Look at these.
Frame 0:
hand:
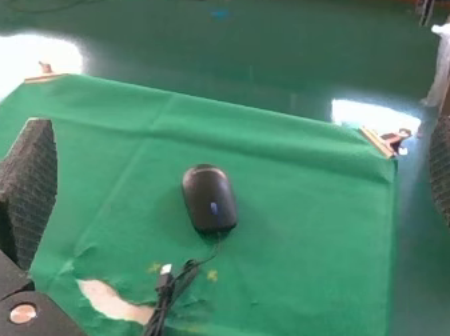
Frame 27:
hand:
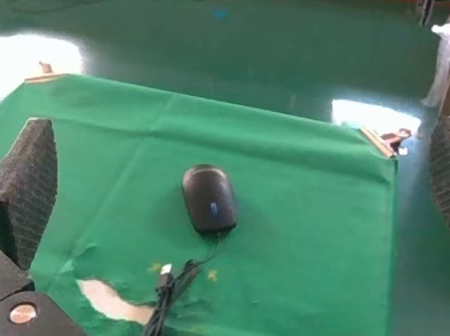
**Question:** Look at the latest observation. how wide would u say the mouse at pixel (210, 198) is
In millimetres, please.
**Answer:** About 60 mm.

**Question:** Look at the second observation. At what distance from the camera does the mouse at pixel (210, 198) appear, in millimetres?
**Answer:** About 673 mm.

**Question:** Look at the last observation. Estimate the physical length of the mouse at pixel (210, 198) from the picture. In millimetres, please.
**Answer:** About 87 mm.

